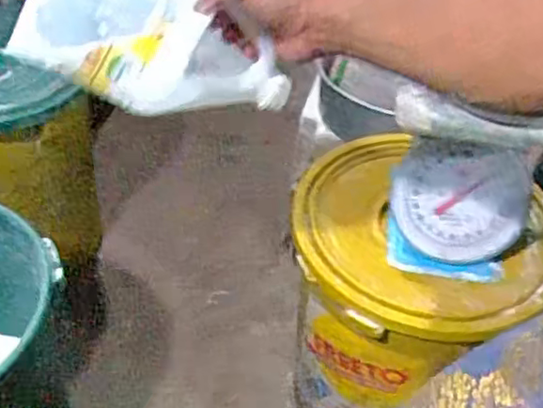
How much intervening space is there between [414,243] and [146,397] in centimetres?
72.9

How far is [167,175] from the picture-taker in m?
1.660

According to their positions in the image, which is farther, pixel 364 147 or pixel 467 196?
pixel 364 147

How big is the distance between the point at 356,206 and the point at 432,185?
0.180 metres

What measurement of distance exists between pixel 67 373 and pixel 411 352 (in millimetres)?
760

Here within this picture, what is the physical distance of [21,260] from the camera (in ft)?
3.824

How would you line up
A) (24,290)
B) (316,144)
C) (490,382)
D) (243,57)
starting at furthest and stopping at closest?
(316,144)
(24,290)
(243,57)
(490,382)

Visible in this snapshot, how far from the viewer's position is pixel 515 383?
0.296m

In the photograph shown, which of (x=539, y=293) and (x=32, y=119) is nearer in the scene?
(x=539, y=293)

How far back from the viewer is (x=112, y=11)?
652 mm

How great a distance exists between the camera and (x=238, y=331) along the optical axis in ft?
5.270

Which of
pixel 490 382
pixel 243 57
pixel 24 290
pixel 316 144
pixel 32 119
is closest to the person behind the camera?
pixel 490 382

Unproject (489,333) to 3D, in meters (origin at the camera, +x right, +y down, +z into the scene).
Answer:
(0.314, 0.186, 0.940)

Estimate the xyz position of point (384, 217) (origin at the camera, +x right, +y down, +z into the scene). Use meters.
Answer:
(0.196, 0.024, 1.129)

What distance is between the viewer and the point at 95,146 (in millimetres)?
1525

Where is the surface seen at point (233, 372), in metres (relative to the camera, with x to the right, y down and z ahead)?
(-0.090, 0.398, 1.515)

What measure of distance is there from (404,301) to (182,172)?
842 millimetres

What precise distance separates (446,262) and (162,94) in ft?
2.008

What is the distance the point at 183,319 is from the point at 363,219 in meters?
0.643

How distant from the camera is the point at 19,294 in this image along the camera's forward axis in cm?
121.0

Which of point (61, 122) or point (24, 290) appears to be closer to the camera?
point (24, 290)

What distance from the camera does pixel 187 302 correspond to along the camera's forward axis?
1618 millimetres

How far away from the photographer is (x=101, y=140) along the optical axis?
1512mm
